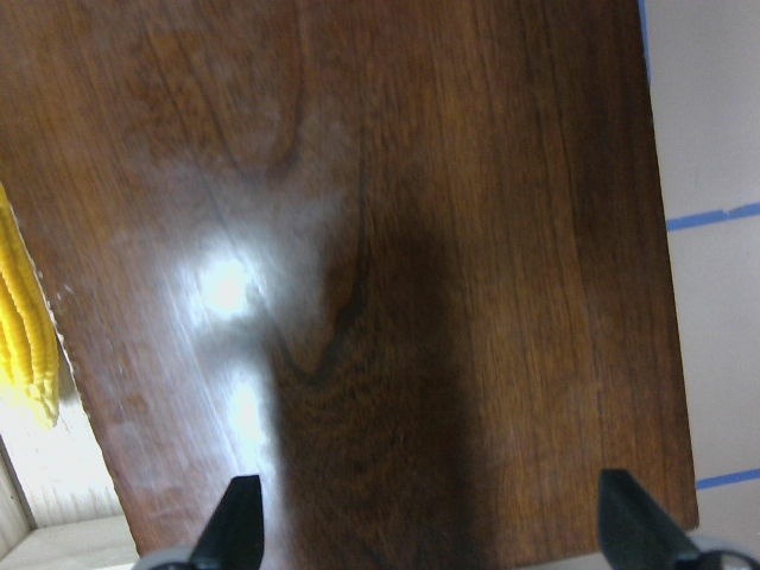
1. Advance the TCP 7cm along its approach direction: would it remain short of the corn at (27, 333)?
yes
